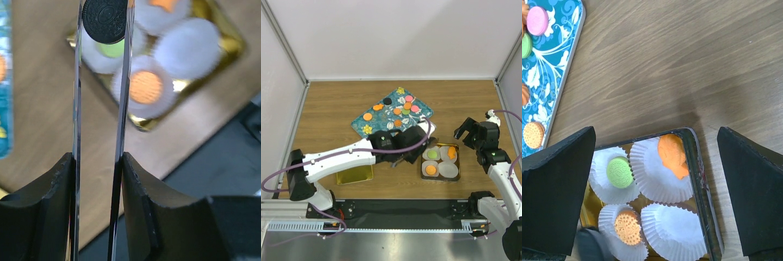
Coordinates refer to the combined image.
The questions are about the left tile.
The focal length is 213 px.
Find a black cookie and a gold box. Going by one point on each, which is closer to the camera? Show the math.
Black cookie: at (106, 21), depth ≈ 18.4 cm
Gold box: at (229, 44), depth ≈ 29.4 cm
Depths: 18.4 < 29.4
Closer: black cookie
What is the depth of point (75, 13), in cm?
30.6
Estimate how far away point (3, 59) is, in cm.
30.7
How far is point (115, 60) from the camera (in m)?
0.302
